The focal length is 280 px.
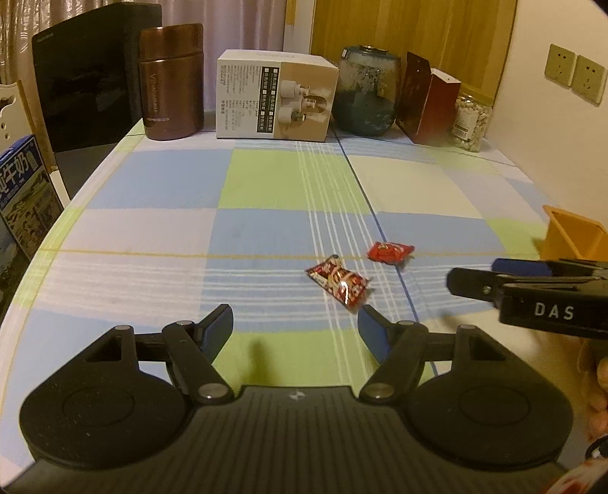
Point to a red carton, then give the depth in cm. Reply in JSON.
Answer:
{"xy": [427, 101], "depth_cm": 42.7}

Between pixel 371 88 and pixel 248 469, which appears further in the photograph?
pixel 371 88

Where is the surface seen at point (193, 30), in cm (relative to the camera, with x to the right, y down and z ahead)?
(-15.6, -32.3, 32.7)

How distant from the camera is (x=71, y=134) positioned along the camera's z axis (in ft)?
1.827

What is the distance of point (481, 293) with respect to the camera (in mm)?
156

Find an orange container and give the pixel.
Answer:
(573, 237)

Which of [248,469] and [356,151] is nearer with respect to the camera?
[248,469]

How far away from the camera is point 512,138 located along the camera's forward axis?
515 millimetres

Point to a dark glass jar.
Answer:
(366, 91)

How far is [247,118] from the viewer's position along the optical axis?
1.328 ft

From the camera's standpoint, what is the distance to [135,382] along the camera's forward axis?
2.22 inches

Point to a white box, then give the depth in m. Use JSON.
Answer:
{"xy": [275, 95], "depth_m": 0.384}

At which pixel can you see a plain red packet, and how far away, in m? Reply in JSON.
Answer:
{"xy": [390, 252], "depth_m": 0.255}

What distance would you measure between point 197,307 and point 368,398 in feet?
0.576

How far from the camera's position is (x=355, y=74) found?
408 millimetres

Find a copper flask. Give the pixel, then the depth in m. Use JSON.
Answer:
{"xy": [171, 81], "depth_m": 0.355}

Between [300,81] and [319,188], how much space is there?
174 millimetres

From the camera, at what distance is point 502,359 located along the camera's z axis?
64 millimetres

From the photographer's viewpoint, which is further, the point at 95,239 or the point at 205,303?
the point at 95,239

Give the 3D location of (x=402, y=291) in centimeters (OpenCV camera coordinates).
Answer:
(9.5, 4.5, 23.7)

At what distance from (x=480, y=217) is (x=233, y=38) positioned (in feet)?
4.136

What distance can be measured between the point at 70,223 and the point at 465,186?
554 mm

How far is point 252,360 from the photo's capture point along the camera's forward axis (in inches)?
7.13
